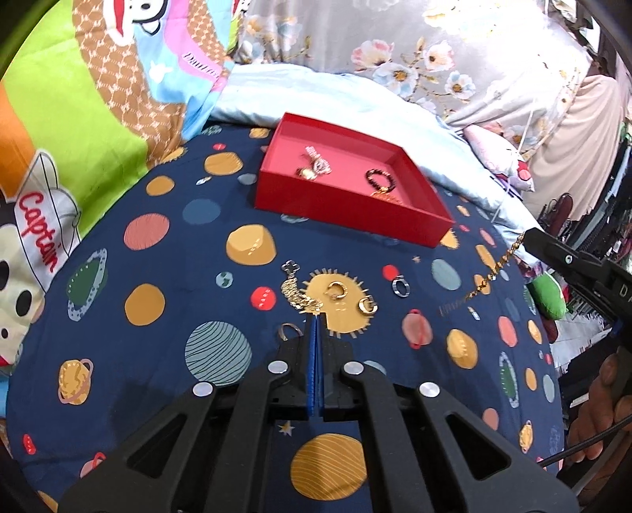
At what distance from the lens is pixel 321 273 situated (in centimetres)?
22.3

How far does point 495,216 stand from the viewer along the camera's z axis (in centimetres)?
52.9

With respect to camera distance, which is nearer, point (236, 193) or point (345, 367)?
point (345, 367)

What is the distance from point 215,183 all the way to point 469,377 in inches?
14.02

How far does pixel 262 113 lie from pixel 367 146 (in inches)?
8.26

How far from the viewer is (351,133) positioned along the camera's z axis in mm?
410

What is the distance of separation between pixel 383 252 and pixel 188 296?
20.4cm

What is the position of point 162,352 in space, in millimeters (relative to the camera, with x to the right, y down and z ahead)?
(-105, 66, 132)

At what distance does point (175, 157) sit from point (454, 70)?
1.265 metres

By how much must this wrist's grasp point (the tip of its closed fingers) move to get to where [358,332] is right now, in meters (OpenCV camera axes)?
(0.036, 0.029, 0.063)

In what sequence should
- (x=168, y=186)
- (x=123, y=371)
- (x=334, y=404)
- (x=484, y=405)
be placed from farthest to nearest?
(x=168, y=186)
(x=484, y=405)
(x=123, y=371)
(x=334, y=404)

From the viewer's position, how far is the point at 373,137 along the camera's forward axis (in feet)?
1.362

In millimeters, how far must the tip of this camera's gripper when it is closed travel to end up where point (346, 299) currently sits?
86

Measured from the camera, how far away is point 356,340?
0.187 m

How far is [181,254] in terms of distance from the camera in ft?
0.619

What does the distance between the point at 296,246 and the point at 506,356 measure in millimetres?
291

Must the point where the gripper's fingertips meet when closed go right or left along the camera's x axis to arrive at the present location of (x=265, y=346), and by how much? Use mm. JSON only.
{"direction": "left", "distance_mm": 36}

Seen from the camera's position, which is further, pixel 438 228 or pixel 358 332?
pixel 438 228

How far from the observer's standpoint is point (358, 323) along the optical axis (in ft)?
0.653

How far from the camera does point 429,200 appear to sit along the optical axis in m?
0.326

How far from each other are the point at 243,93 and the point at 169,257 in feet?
1.443

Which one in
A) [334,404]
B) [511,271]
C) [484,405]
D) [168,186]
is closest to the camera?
[334,404]

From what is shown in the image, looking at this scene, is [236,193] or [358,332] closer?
[358,332]

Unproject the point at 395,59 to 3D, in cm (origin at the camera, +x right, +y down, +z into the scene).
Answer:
(37.2, -92.9, 81.9)

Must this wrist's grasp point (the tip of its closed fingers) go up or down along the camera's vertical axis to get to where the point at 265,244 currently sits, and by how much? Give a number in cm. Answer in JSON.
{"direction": "up", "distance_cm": 4.6}

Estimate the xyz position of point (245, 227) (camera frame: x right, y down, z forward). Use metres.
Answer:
(-0.070, -0.029, 0.231)

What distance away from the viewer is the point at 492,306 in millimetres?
267
